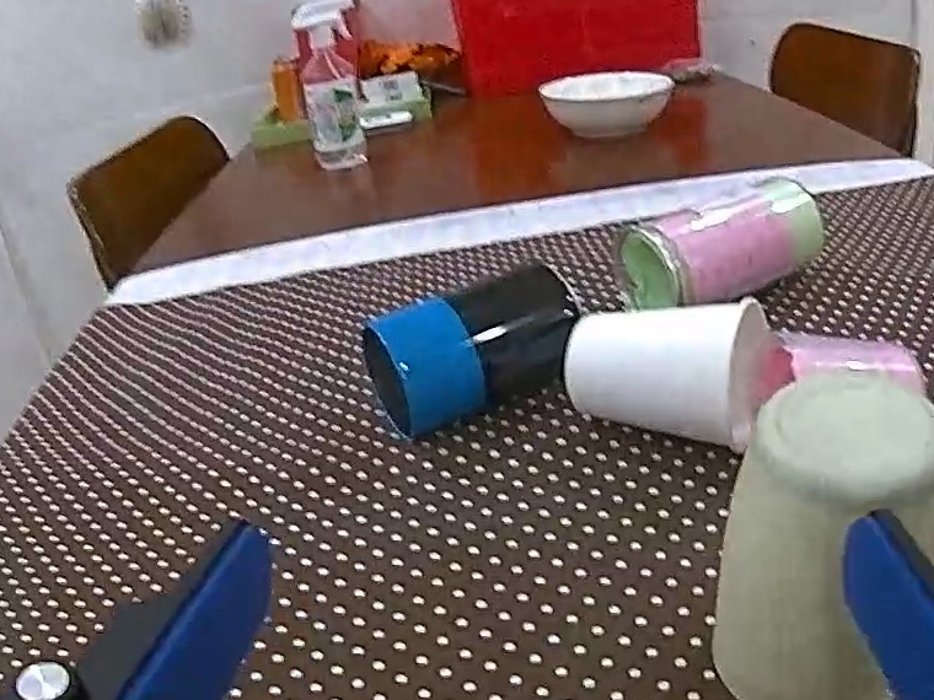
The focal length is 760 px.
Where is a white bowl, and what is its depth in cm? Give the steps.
Position in the image: (618, 101)
Endpoints: (546, 105), (665, 105)
Size in the image = 665 - 546 = 119 px
Actual size ≈ 14.7 cm
Depth = focal length × actual size / size in the image = 760 × 14.7 / 119 = 93.9 cm
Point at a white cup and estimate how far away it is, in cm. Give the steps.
Position in the image: (680, 372)
Endpoints: (655, 430), (684, 307)
Size in the image = √((684 - 655)² + (430 - 307)²) = 126 px
Actual size ≈ 6.0 cm
Depth = focal length × actual size / size in the image = 760 × 6.0 / 126 = 36.2 cm
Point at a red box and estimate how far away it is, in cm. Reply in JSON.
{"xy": [584, 1], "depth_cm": 118.3}
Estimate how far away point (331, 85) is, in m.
0.891
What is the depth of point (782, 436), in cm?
20.6
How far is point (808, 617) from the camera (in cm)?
20.1
